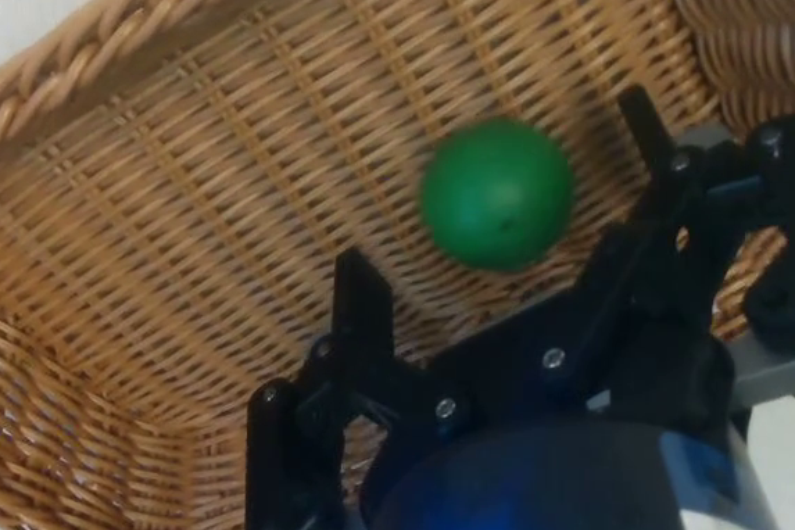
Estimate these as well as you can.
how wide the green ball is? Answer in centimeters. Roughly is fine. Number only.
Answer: 4
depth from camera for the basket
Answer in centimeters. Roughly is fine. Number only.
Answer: 27
